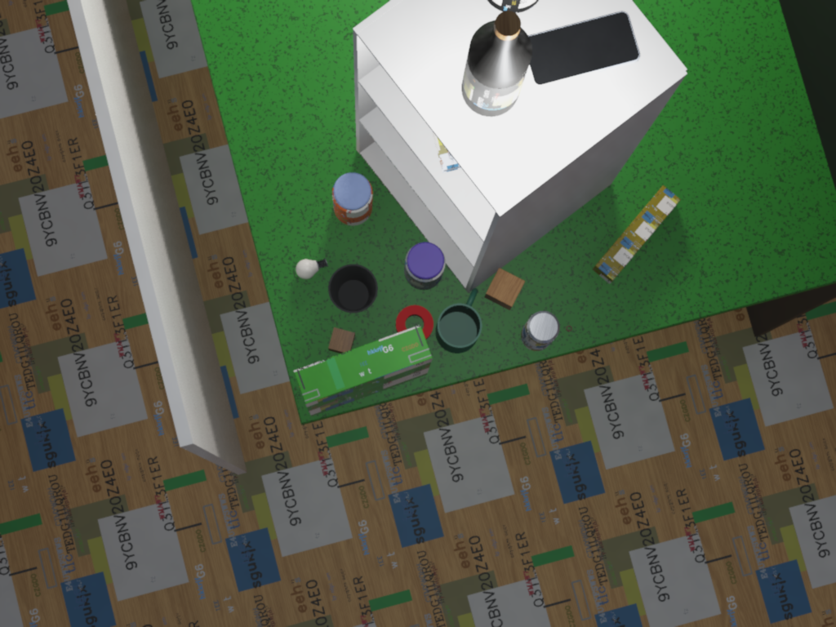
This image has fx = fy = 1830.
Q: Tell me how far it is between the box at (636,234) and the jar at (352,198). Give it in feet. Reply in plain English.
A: Close to 1.6 ft.
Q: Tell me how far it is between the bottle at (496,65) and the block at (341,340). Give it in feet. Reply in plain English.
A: Close to 3.2 ft.
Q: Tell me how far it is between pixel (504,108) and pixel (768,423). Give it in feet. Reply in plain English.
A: Close to 6.0 ft.
